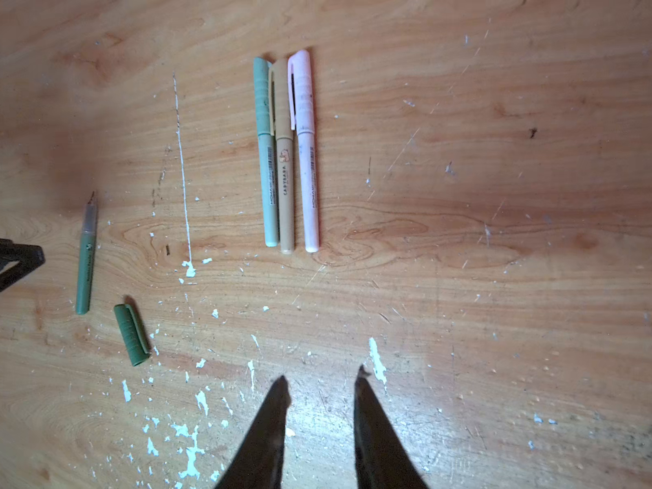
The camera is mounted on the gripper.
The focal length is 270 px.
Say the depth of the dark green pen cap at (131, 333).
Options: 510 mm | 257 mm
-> 257 mm
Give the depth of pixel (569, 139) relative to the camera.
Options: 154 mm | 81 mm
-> 154 mm
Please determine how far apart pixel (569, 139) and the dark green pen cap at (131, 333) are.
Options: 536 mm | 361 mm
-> 361 mm
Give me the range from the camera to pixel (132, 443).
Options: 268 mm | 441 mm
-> 268 mm
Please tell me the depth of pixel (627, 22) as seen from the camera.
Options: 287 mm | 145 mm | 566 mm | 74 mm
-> 145 mm
